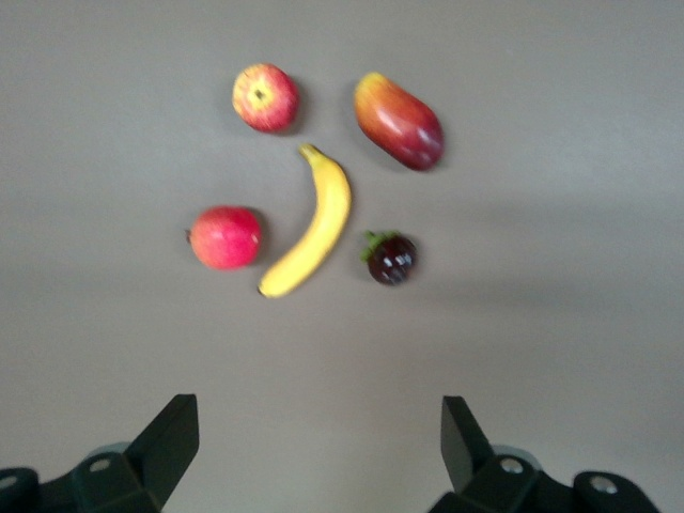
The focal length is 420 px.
If this image were a map with north pointing down, which of the apple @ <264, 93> or the dark round fruit @ <390, 261> would lie further north? the dark round fruit
If the camera were centred on the dark round fruit @ <390, 261> and should pan to centre the apple, which pan direction would be an error, left or right? right
With y measured downward from the top of the image, whose center has the higher y number, the apple or the dark round fruit @ <390, 261>? the dark round fruit
Does moving the apple rightward, as the camera sees it, eat into the gap between it and the dark round fruit @ <390, 261>? yes
